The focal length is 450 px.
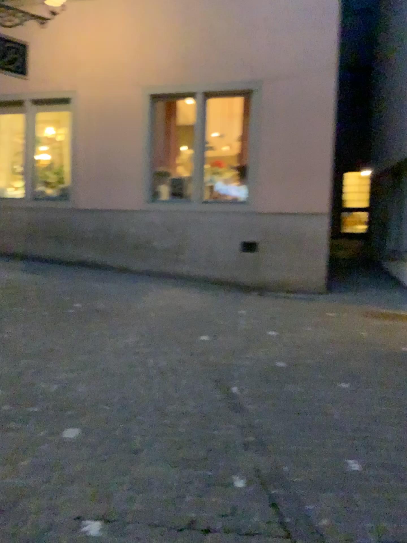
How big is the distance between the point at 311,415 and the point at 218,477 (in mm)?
969

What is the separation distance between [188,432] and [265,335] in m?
2.24

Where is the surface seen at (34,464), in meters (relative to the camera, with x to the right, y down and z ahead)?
(-0.83, 0.98, 2.23)

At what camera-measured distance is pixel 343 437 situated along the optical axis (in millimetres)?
2699

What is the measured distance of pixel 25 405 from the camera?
2.83 metres

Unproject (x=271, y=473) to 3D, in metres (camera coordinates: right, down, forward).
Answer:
(0.35, 1.06, 2.31)

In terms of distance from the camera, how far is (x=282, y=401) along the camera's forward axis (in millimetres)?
3178

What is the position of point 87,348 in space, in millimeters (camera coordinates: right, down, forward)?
(-1016, 722, 3977)

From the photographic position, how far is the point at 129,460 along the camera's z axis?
2324 mm

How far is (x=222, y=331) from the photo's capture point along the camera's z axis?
4879mm

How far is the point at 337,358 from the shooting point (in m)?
4.11

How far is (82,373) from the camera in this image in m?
3.39

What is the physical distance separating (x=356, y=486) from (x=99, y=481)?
124 centimetres

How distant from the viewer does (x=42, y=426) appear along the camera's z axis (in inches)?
102

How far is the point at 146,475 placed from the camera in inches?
86.8

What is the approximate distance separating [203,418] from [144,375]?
2.51 feet
